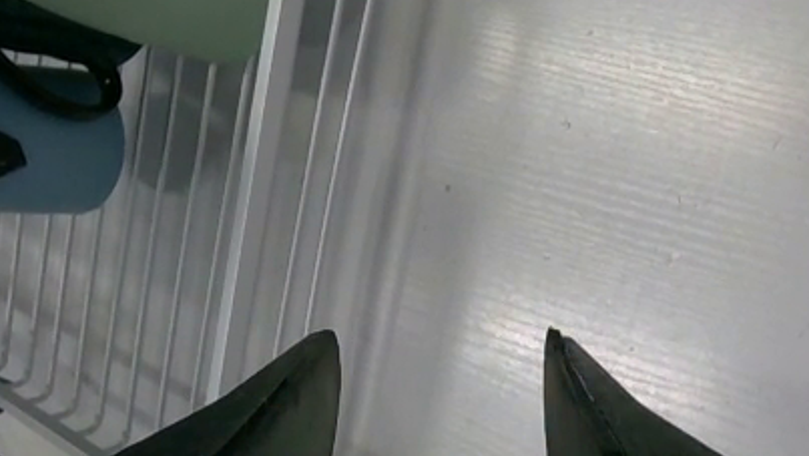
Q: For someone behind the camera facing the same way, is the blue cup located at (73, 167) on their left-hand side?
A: yes
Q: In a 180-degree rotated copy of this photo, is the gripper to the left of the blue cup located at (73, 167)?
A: yes
